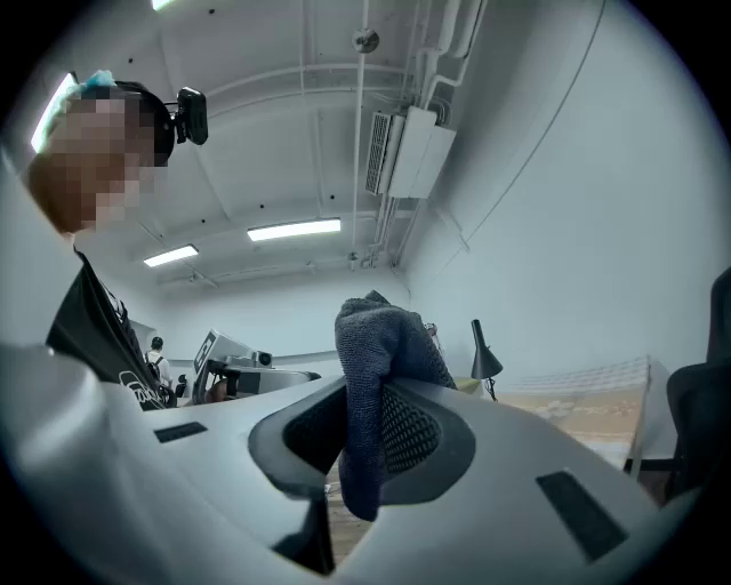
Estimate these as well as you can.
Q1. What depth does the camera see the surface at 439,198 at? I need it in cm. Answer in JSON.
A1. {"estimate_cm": 204.6}

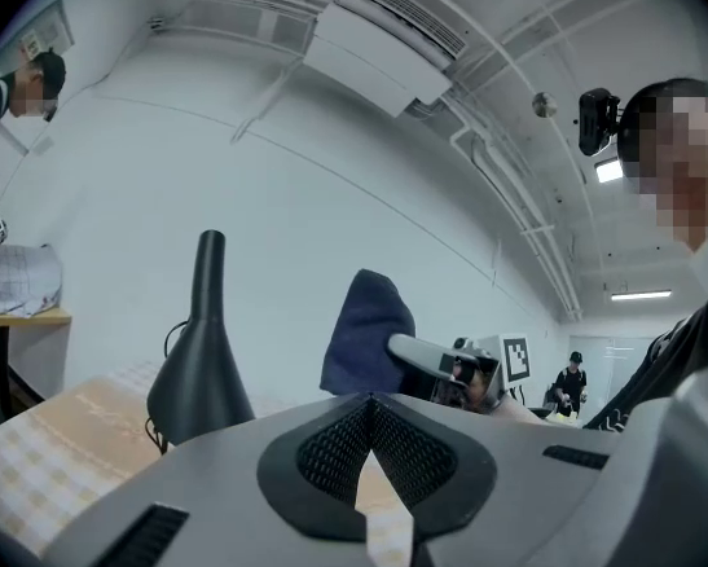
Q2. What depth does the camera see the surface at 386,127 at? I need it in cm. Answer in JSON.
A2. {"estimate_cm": 154.9}

